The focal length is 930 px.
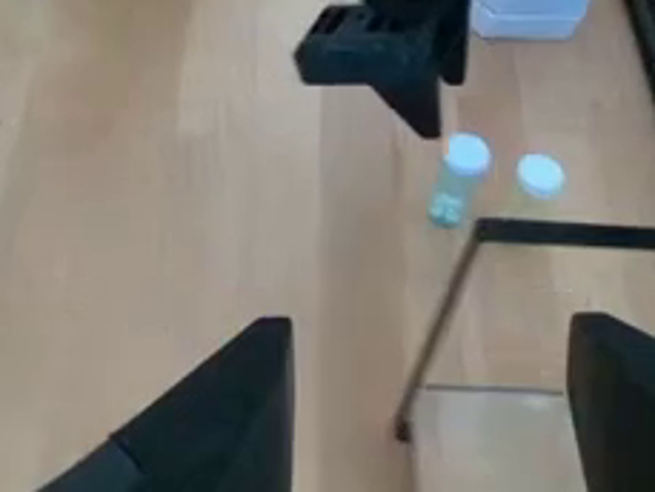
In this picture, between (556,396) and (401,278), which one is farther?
(401,278)

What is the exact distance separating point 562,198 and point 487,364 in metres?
0.139

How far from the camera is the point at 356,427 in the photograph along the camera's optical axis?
0.499 m

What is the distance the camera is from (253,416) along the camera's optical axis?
0.265 ft

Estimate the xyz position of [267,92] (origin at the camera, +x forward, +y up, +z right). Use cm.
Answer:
(62.8, 10.3, -4.0)

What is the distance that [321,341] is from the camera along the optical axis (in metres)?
0.526

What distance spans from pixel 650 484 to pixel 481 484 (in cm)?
36.4

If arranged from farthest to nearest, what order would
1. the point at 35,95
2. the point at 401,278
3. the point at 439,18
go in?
the point at 35,95, the point at 401,278, the point at 439,18

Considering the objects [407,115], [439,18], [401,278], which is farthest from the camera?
[401,278]

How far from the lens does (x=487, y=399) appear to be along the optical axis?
466 mm

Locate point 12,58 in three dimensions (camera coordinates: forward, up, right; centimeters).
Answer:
(62.0, 12.5, -20.8)

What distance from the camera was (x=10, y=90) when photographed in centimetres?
60.4

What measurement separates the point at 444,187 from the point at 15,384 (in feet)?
0.867

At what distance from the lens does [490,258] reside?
57.2cm

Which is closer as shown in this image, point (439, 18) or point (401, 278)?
point (439, 18)

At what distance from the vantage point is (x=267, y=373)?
91mm

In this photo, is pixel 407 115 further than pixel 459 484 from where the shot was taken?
Yes

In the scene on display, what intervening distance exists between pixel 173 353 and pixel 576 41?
1.280 ft

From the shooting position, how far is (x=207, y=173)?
0.584 m

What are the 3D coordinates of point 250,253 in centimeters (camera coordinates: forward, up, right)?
(55.3, -0.4, -4.5)

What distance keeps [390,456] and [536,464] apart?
8.0 cm

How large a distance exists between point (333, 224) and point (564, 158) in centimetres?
17.2

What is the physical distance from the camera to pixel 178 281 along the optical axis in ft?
1.765
